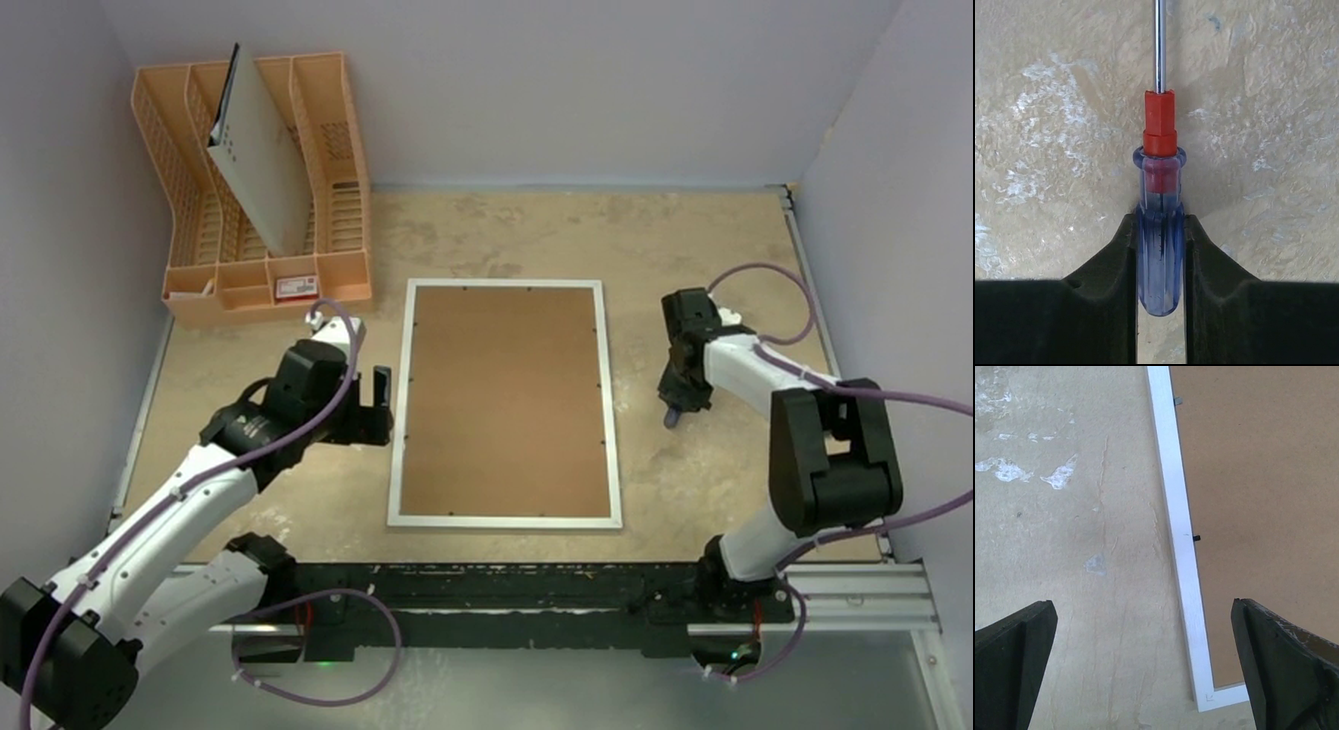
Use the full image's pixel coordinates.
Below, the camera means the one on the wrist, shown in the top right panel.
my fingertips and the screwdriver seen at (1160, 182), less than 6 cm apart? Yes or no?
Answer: yes
